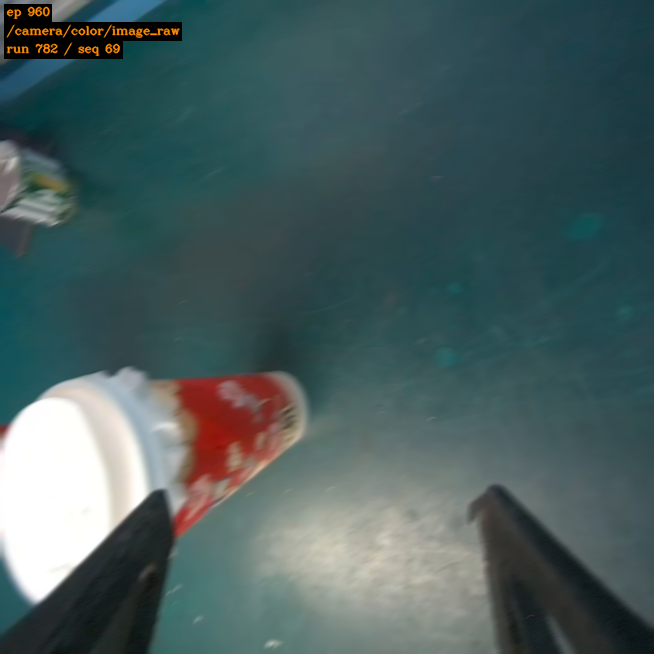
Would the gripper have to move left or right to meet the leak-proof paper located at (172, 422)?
left
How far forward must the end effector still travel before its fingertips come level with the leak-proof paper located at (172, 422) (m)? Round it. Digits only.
0.07
